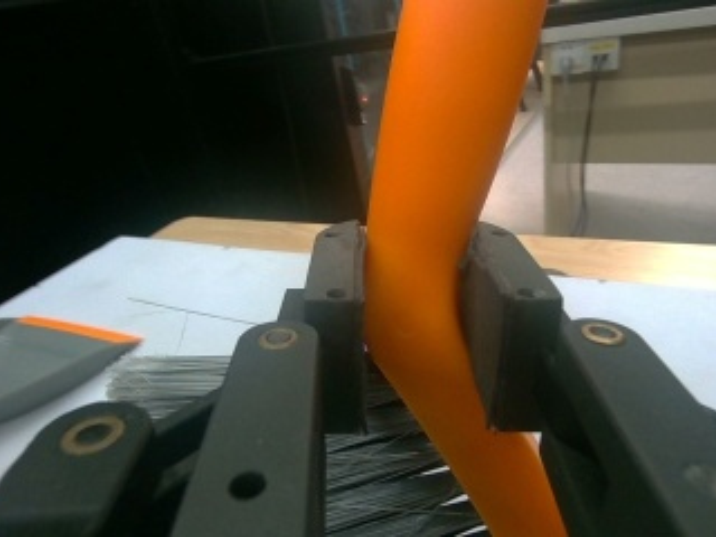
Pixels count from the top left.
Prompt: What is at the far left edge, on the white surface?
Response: It is a grey dustpan-like object with an orange edge, only partly in view.

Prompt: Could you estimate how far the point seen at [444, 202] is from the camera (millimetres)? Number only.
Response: 84

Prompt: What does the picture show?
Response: A robot gripper is grasping the orange handle of a brush with grey bristles over a white-topped table.

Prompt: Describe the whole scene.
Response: A dark two-fingered gripper holds a bent orange handle above a table with a white surface and a wooden edge. Grey bristles lie beneath the gripper, and a grey object with an orange edge sits to the left. Behind the table are a dark area on the left and a beige desk or panel with a power outlet on the right.

